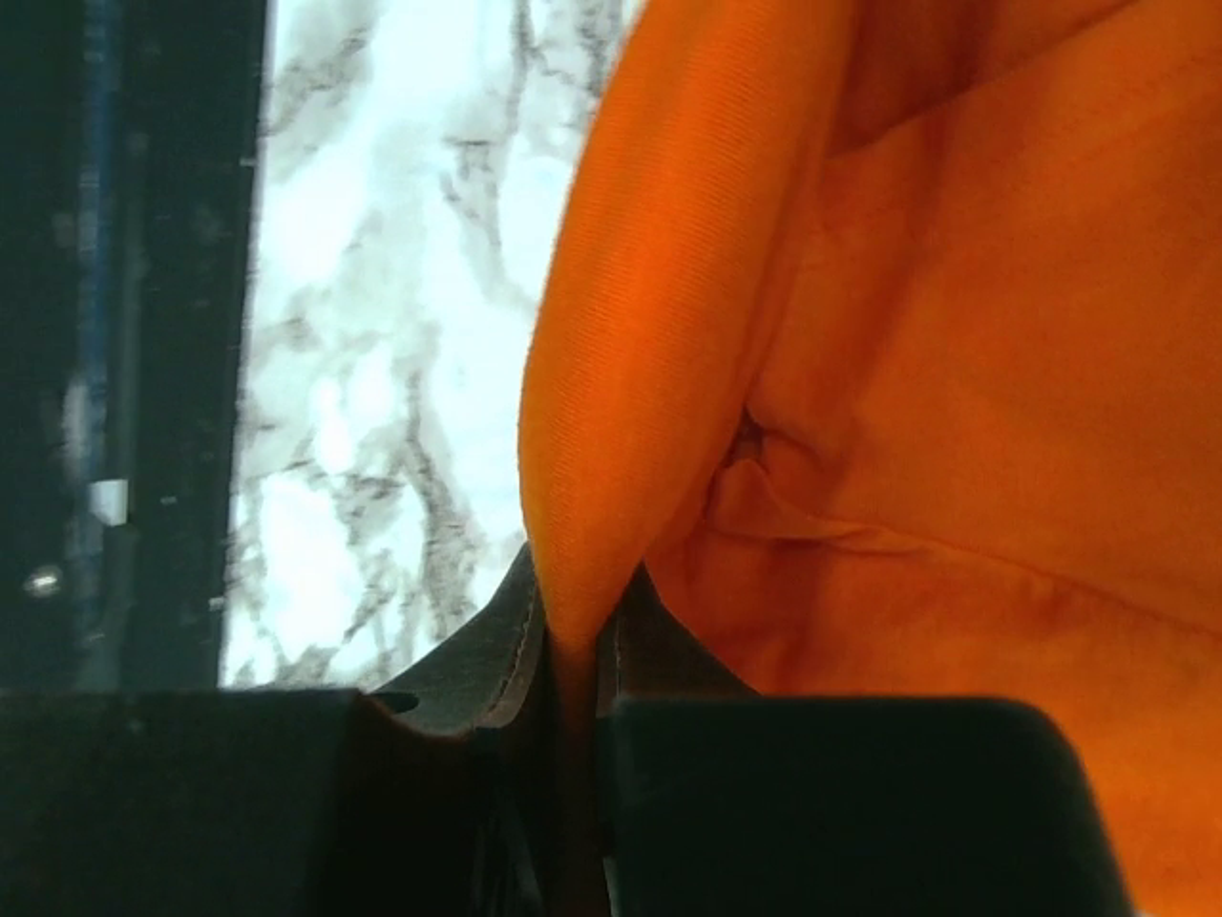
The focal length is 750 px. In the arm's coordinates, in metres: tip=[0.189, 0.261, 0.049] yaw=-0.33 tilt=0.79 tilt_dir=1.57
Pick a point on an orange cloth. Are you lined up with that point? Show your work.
Orange cloth: pixel (875, 363)
Going straight down, the gripper lands at: (640, 521)
Gap right in the picture ≈ 0.053 m
Gap up in the picture ≈ 0.038 m
Picture right, in the arm's axes = (cos(yaw), sin(yaw)) = (cos(-0.33), sin(-0.33)) = (0.946, -0.324)
Picture up, in the arm's axes = (-sin(yaw), cos(yaw)) = (0.324, 0.946)
Move = gap right × picture right + gap up × picture up = 0.053 × (0.946, -0.324) + 0.038 × (0.324, 0.946) = (0.062, 0.019) m
Target = tip + move = (0.189, 0.261) + (0.062, 0.019) = (0.251, 0.280) m
Distance to move = √(0.062² + 0.019²) = 0.065 m
Lined up (within 0.02 m)? 0.065 ≥ 0.02, so no
